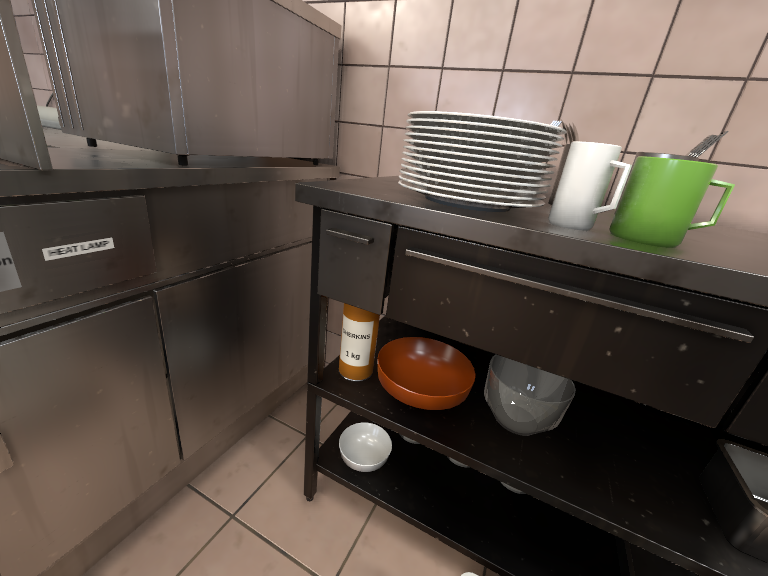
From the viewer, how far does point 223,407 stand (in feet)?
3.298

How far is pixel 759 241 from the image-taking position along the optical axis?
0.632 meters

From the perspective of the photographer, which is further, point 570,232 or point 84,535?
point 84,535

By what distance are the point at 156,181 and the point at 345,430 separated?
0.789 meters

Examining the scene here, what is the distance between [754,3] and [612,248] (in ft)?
2.356

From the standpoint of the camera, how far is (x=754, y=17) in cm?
68.0

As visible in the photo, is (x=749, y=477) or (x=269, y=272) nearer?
(x=749, y=477)

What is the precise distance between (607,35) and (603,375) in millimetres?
790

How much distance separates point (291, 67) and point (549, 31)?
64.8cm

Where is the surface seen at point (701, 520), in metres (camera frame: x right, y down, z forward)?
(0.580, 0.425, 0.618)

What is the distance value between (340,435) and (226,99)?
952mm

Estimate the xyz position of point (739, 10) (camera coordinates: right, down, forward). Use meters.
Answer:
(0.721, -0.563, 0.686)

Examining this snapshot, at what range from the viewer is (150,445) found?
810 millimetres

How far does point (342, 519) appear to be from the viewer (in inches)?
38.39

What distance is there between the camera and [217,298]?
87.5 centimetres

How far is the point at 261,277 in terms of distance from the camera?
99.9 cm

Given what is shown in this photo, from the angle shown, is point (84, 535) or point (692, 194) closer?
point (692, 194)

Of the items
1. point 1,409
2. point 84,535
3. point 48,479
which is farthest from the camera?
point 84,535

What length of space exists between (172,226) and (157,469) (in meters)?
0.610

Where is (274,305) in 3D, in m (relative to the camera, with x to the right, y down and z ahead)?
(-0.352, 0.056, 1.088)

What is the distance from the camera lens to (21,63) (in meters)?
0.447

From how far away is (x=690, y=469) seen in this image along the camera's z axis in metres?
0.724

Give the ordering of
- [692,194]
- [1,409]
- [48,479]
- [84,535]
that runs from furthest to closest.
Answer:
[84,535]
[48,479]
[1,409]
[692,194]
